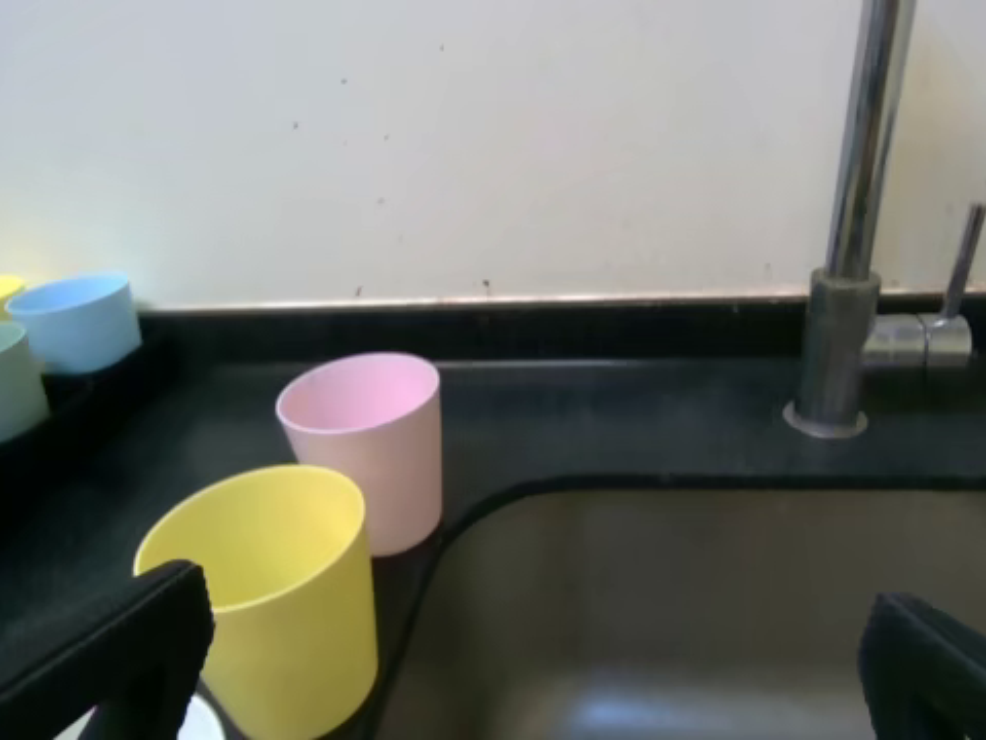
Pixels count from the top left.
Prompt: Does the left side of the frame lie nearer to the faucet than the right side does?
Response: no

Prompt: Which way should the camera turn, left or right, for the faucet to still be visible after whatever is at the centre of the current view has left the frame?
Response: right

Prompt: If you rotated this photo by 180 degrees, would the yellow cup at <266, 527> be the higher of the two, compared with the faucet?
Response: yes

Prompt: Which of the yellow cup at <266, 527> or the faucet leaves more empty space between itself and the top of the image?
Response: the yellow cup

